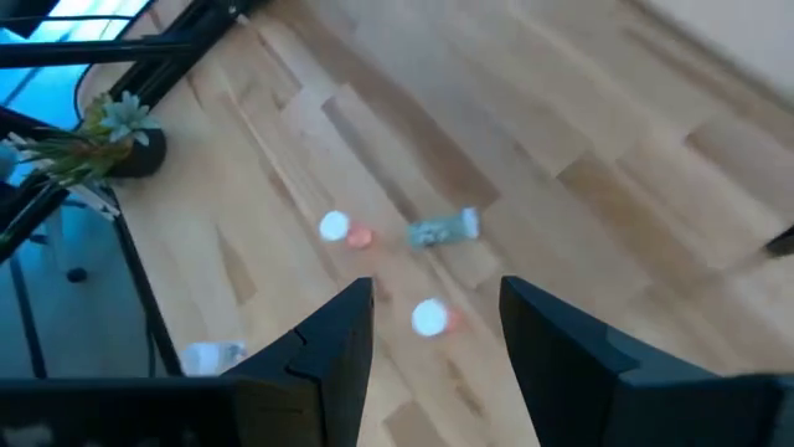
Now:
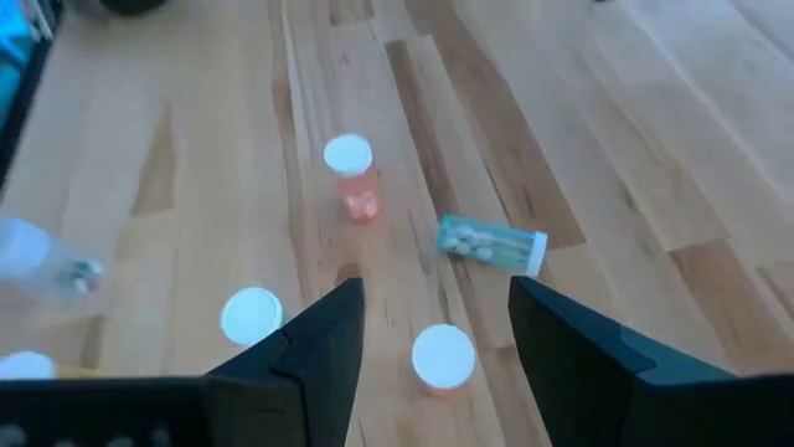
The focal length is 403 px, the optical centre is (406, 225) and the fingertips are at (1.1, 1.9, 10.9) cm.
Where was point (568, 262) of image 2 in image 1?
[497, 214]
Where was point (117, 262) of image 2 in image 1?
[248, 336]
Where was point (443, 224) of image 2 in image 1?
[413, 228]
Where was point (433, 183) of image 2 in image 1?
[400, 204]
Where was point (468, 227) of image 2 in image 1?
[427, 224]
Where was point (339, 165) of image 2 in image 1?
[333, 235]
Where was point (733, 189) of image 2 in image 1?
[587, 106]
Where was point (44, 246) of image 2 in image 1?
[216, 352]
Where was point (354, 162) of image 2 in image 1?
[340, 228]
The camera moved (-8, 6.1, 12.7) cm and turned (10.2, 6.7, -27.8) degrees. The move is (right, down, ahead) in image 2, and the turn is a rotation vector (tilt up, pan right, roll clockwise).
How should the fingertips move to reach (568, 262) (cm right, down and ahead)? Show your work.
In image 1: (497, 214)
Lens distortion: small
Without the rotation = (497, 214) rotated by (-10.2, -6.7, 27.8) degrees = (429, 316)
Parallax in x = 429 - 568 = -139 px
Pixels from centre = 429 - 406 = 23 px
Depth = (focal length * move right - pixels from centre * move ahead) / parallax = (403 * (-8) - 23 * 12.7) / (-139) = (-3224 - 292.1) / (-139) = -3516.1 / (-139) = 25.3 cm
Right of the camera ~ 10.3 cm
Down from the camera ~ 2.4 cm
Offset = (right, down, depth) - fingertips = (10.3, 2.4, 25.3) - (1.1, 1.9, 10.9) = (9.2, 0.5, 14.4) cm
Between the fingers? no
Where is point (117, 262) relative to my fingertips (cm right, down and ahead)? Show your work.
In image 1: (248, 336)
Lens distortion: small
Without the rotation = (248, 336) rotated by (-10.2, -6.7, 27.8) degrees = (126, 313)
Parallax in y = 313 - 262 = 51 px
Pixels from centre = 313 - 225 = 88 px
Depth = (focal length * move down - pixels from centre * move ahead) / parallax = (403 * 6.1 - 88 * 12.7) / 51 = (2458.3 - 1117.6) / 51 = 1340.7 / 51 = 26.3 cm
Right of the camera ~ -19.2 cm
Down from the camera ~ 2.5 cm
Offset = (right, down, depth) - fingertips = (-19.2, 2.5, 26.3) - (1.1, 1.9, 10.9) = (-20.3, 0.6, 15.4) cm
Between the fingers? no
